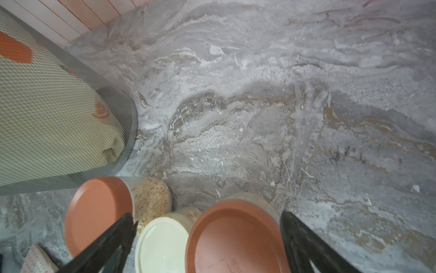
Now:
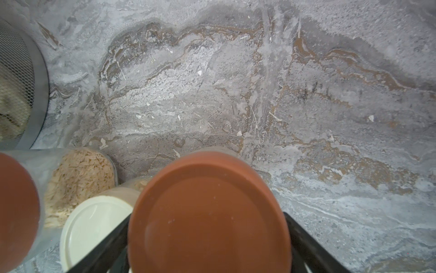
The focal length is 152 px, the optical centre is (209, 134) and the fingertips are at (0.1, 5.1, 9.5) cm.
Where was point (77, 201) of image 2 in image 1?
[146, 217]
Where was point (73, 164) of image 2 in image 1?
[146, 189]
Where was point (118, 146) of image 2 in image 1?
[174, 179]
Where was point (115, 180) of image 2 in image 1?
[170, 205]
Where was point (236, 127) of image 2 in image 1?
[270, 178]
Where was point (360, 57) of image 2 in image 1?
[395, 127]
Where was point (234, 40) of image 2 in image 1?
[271, 107]
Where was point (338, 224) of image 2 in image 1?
out of view
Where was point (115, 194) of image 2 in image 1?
[175, 218]
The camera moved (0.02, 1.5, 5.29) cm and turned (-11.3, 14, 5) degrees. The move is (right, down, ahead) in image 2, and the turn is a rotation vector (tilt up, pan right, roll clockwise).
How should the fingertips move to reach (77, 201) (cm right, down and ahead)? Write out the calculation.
In image 1: (146, 217)
Lens distortion: small
Without the rotation = (146, 217) rotated by (11.3, -14, -5) degrees = (112, 196)
Shift in x = 112 - 77 = 35 px
Pixels from centre = 112 - 209 = -97 px
Depth = (focal length * move right - pixels from centre * move ahead) / shift = (152 * 0.02 - (-97) * 5.29) / 35 = (3.04 - (-513.13)) / 35 = 516.17 / 35 = 14.7 cm
Right of the camera ≈ -12.7 cm
Down from the camera ≈ 6.0 cm
Offset = (right, down, depth) - fingertips = (-12.7, 6.0, 14.7) - (0.1, 5.1, 9.5) = (-12.8, 0.9, 5.2) cm
Is that point where the fingertips would close? no
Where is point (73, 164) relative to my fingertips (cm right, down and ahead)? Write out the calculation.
In image 1: (146, 189)
Lens distortion: small
Without the rotation = (146, 189) rotated by (11.3, -14, -5) degrees = (106, 169)
Shift in x = 106 - 73 = 33 px
Pixels from centre = 106 - 209 = -103 px
Depth = (focal length * move right - pixels from centre * move ahead) / shift = (152 * 0.02 - (-103) * 5.29) / 33 = (3.04 - (-544.87)) / 33 = 547.91 / 33 = 16.6 cm
Right of the camera ≈ -14.8 cm
Down from the camera ≈ 3.1 cm
Offset = (right, down, depth) - fingertips = (-14.8, 3.1, 16.6) - (0.1, 5.1, 9.5) = (-14.9, -2.0, 7.1) cm
Is that point where the fingertips would close? no
